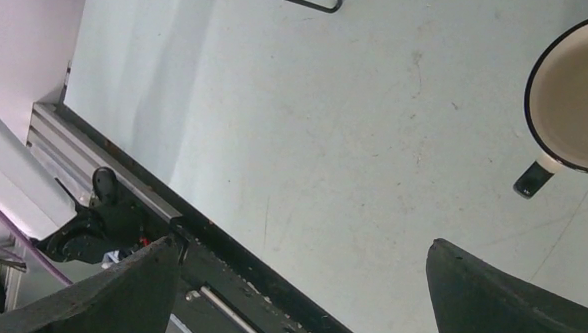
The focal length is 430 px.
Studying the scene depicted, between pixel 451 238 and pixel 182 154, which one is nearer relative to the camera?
pixel 451 238

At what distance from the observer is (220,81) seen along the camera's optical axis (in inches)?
20.31

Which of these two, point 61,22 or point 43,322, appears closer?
point 43,322

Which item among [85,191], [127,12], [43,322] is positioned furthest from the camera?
[85,191]

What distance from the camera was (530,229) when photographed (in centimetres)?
34.1

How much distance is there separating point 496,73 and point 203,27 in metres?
0.335

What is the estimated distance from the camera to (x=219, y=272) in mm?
531

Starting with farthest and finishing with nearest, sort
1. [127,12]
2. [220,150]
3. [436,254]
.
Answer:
[127,12], [220,150], [436,254]

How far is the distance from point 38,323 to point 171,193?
516 mm

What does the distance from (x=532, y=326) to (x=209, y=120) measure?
483 mm

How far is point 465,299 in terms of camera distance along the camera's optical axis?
10.8cm

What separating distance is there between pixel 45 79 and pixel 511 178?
2.408 ft

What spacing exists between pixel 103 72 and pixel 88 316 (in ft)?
2.039

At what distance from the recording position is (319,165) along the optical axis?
0.447m

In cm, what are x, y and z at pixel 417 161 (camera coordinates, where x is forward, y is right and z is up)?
(39.0, 11.2, 0.4)

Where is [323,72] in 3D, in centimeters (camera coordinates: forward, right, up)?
(44.0, 3.0, 9.4)

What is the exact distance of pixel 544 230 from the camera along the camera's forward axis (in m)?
0.335

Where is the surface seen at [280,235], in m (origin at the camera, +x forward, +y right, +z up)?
(0.479, -0.015, -0.077)

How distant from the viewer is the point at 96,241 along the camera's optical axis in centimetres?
51.4

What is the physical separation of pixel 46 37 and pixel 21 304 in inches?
19.85

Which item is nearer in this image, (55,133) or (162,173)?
(162,173)

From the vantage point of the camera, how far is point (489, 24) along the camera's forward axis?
35.3 centimetres

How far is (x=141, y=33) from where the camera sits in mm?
586
